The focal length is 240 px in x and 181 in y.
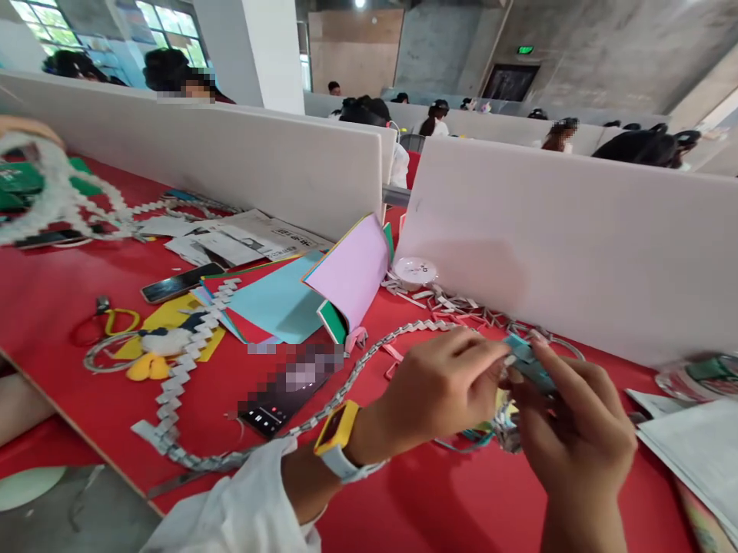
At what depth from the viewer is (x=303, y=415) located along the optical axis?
347 mm

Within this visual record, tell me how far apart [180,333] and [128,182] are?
42.26 inches

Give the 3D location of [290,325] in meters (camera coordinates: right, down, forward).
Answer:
(-0.154, 0.130, 0.477)

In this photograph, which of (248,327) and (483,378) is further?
(248,327)

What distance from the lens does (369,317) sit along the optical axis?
0.510m

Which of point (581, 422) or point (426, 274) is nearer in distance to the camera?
point (581, 422)

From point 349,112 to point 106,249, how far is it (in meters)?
0.955

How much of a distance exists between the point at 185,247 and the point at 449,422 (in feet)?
2.539

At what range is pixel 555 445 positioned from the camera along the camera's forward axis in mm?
156

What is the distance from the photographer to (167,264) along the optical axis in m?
0.614

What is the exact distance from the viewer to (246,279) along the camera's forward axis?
0.549 metres

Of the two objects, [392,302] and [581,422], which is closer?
[581,422]

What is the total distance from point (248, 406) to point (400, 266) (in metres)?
0.408

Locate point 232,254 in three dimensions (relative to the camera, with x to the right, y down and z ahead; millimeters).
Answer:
(-338, -71, 603)

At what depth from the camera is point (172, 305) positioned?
0.505m

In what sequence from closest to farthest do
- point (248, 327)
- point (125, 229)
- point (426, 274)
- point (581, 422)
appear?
point (581, 422)
point (248, 327)
point (426, 274)
point (125, 229)

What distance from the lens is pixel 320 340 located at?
0.450 metres

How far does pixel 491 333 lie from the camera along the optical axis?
51.0 cm

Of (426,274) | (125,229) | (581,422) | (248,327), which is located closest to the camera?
(581,422)

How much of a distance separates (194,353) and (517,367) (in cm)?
46.5

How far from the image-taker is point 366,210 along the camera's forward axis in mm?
544

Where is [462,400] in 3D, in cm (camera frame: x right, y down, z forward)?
(6.1, 10.7, 15.5)

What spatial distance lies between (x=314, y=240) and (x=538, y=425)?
684 mm
